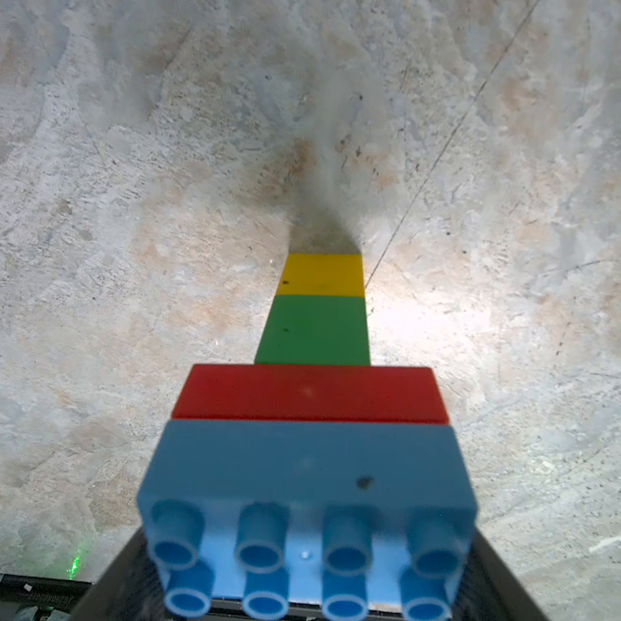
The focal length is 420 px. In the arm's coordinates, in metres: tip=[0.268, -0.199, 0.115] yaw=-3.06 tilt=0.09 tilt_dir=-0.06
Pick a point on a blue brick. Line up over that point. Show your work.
Blue brick: at (308, 470)
Spot straight below the gripper: (307, 540)
Error right in the image ≈ 0.001 m
Error up in the image ≈ 0.024 m
Image right, in the arm's axes = (cos(yaw), sin(yaw)) = (cos(-3.06), sin(-3.06)) = (-0.997, -0.082)
Image up, in the arm's axes = (-sin(yaw), cos(yaw)) = (0.082, -0.997)
Move = error right × image right + error up × image up = 0.001 × (-0.997, -0.082) + 0.024 × (0.082, -0.997) = (0.001, -0.024) m
New position = tip + move = (0.268, -0.199) + (0.001, -0.024) = (0.269, -0.223) m
Distance to move = √(0.001² + (-0.024)²) = 0.024 m
Lined up before moving (within 0.02 m)? 0.024 ≥ 0.02, so no
